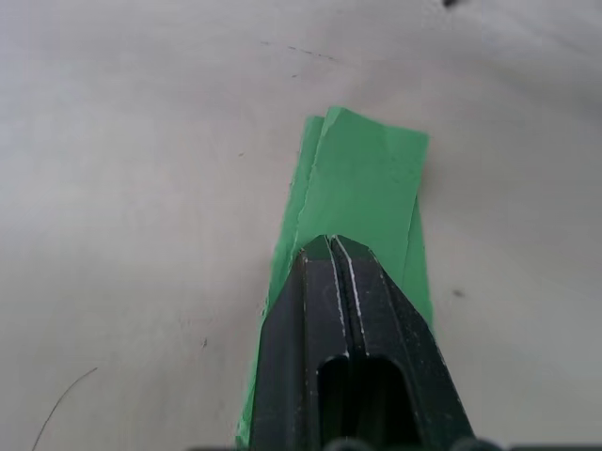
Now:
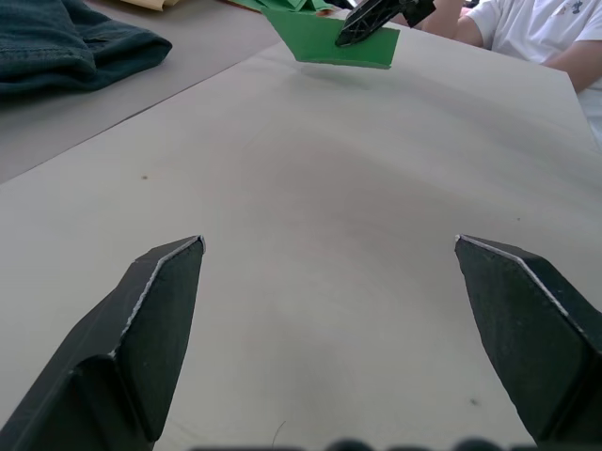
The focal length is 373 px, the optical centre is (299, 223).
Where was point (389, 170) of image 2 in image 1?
out of view
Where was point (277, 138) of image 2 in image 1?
out of view
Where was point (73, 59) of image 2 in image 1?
out of view
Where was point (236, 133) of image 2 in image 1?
out of view
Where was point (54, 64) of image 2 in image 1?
out of view
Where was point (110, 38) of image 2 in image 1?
out of view
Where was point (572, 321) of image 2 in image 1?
on the gripper
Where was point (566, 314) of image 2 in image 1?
on the gripper
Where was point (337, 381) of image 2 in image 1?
[250, 274]
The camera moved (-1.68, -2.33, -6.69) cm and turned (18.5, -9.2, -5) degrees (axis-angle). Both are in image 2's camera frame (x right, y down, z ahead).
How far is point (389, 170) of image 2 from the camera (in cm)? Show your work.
In image 1: out of view, so can't triangulate
Estimated depth ≈ 29.9 cm
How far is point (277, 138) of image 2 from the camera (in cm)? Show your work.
In image 1: out of view, so can't triangulate
Estimated depth ≈ 32.0 cm
